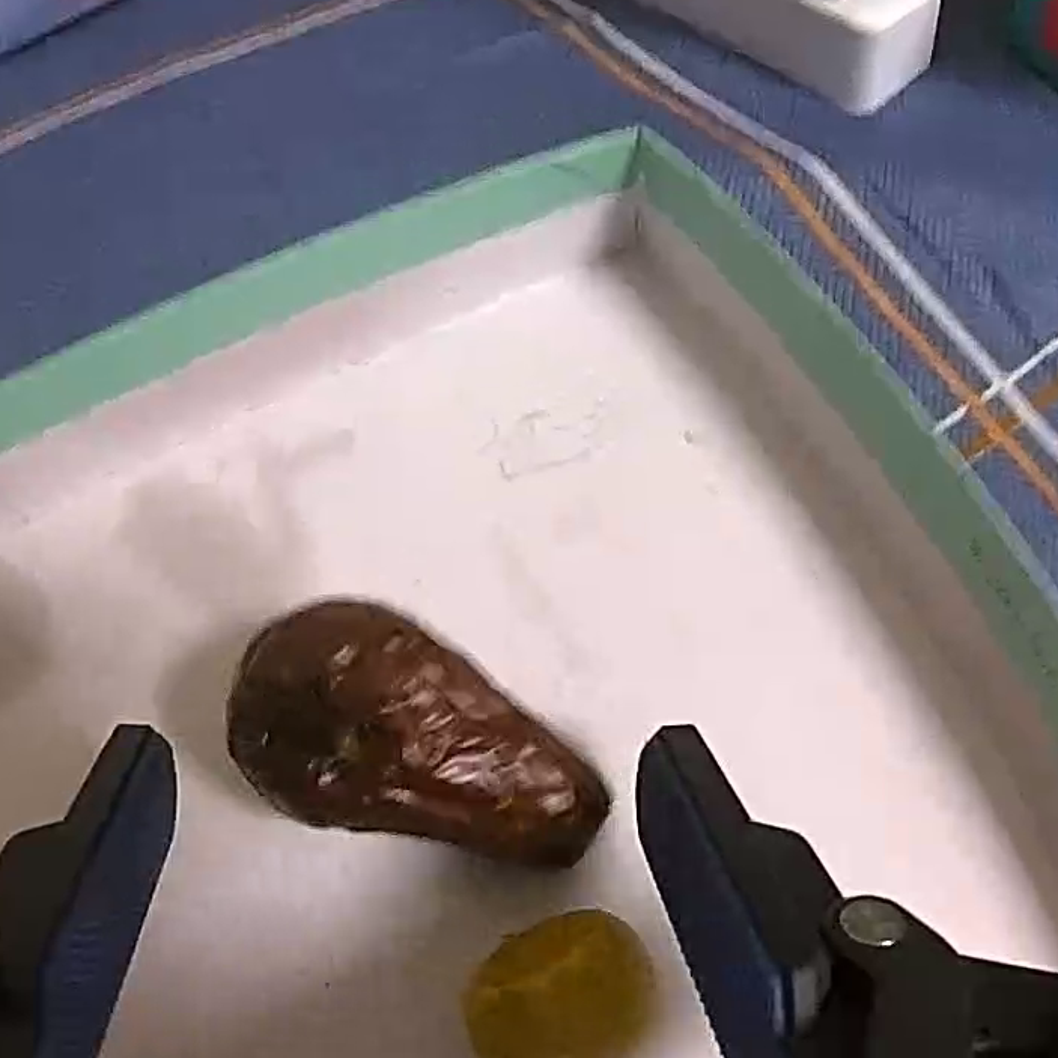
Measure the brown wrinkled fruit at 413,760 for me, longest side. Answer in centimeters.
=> 5.2 centimeters
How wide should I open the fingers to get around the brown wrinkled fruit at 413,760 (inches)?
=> 1.1 inches
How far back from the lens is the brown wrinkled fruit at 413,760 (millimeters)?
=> 118 millimeters
